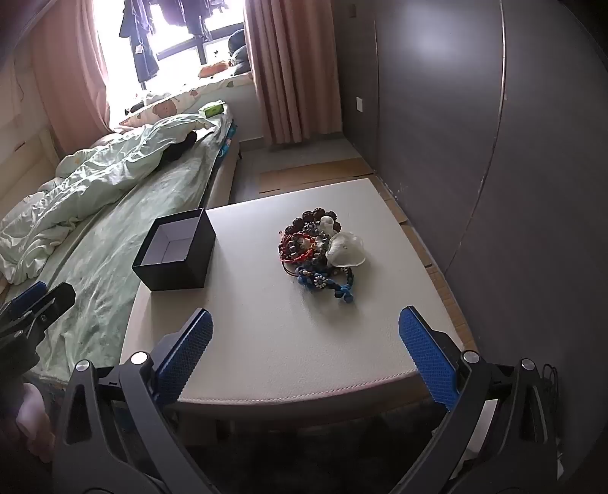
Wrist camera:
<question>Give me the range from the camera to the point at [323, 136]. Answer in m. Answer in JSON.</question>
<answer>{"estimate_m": 1.721}</answer>
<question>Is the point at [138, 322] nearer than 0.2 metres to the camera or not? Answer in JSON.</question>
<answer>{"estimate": false}</answer>
